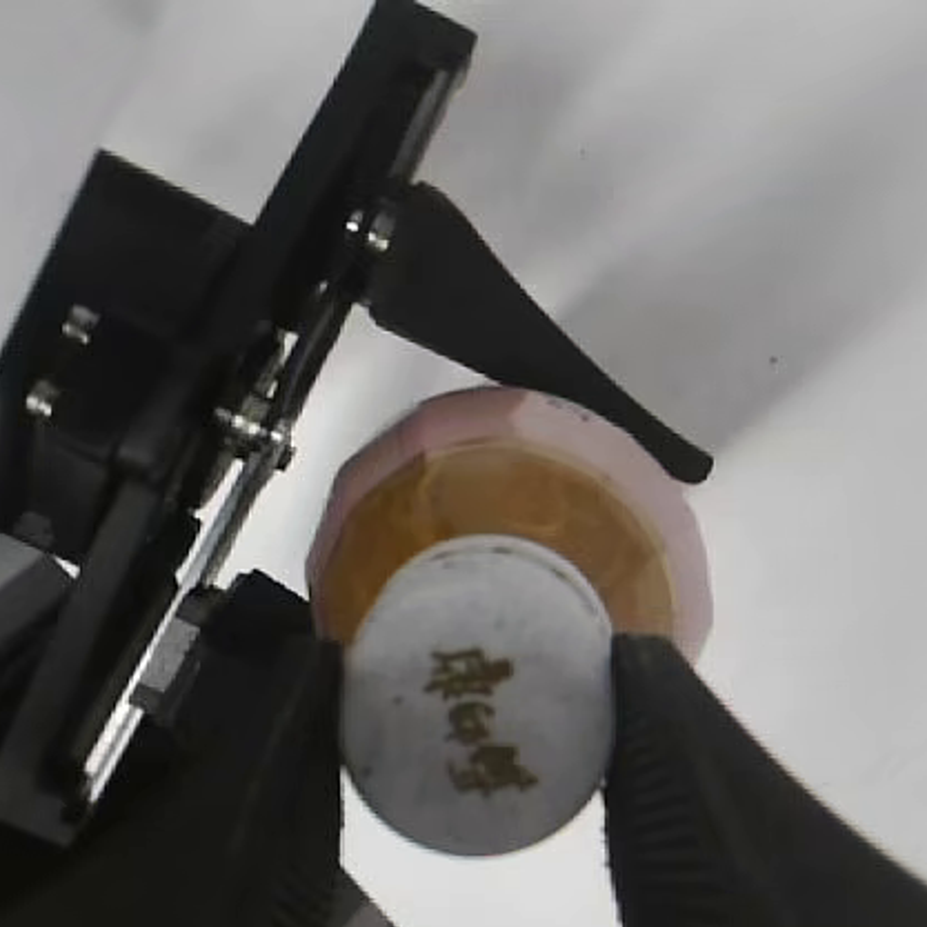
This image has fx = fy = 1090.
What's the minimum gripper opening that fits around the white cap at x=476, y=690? 2.6 cm
